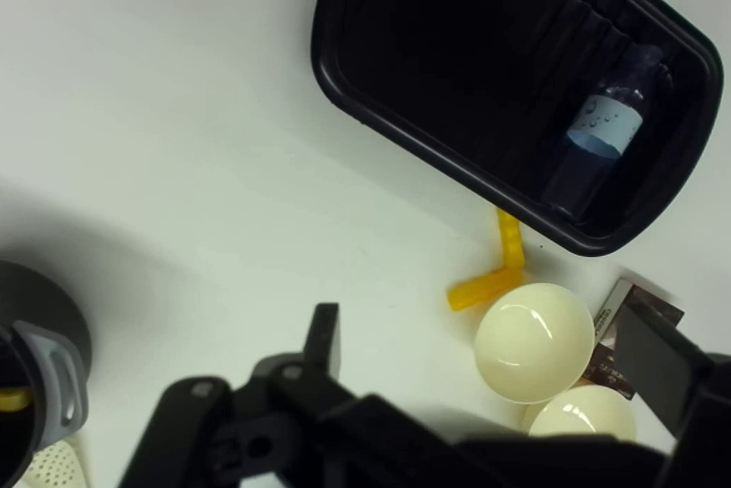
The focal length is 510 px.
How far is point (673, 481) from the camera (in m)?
0.07
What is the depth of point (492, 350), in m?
0.35
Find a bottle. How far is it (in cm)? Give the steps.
Pixel: (606, 125)
Edges: (553, 208), (654, 46)
Apparent size = √((654 - 553)² + (208 - 46)²) = 191 px
True size ≈ 11.8 cm
Depth = focal length × true size / apparent size = 510 × 11.8 / 191 = 31.5 cm
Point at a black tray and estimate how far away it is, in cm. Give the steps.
Pixel: (466, 76)
Edges: (372, 128), (711, 128)
Apparent size = 711 - 372 = 339 px
True size ≈ 21.5 cm
Depth = focal length × true size / apparent size = 510 × 21.5 / 339 = 32.3 cm
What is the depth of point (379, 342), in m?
0.35
